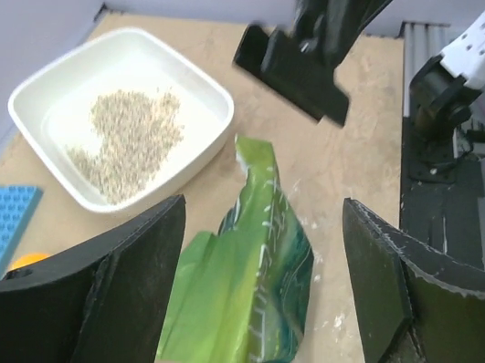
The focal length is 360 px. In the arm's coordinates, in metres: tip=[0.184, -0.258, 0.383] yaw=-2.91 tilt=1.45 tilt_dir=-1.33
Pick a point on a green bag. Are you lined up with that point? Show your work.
Green bag: pixel (237, 308)
Spot straight below the gripper: (294, 317)
Error right in the picture ≈ -0.042 m
Error up in the picture ≈ -0.008 m (as if seen from straight overhead; perspective puts the point's pixel above the landing spot)
Picture right, in the arm's axes = (cos(yaw), sin(yaw)) = (cos(-2.91), sin(-2.91)) = (-0.973, -0.230)
Picture up, in the arm's axes = (-sin(yaw), cos(yaw)) = (0.230, -0.973)
Move = error right * picture right + error up * picture up = -0.042 * (-0.973, -0.230) + (-0.008) * (0.230, -0.973) = (0.039, 0.017) m
Target = tip + move = (0.184, -0.258) + (0.039, 0.017) = (0.223, -0.241) m
Distance to move = sqrt(0.039^2 + 0.017^2) = 0.043 m
Lined up (within 0.02 m)? 0.043 >= 0.02, so no
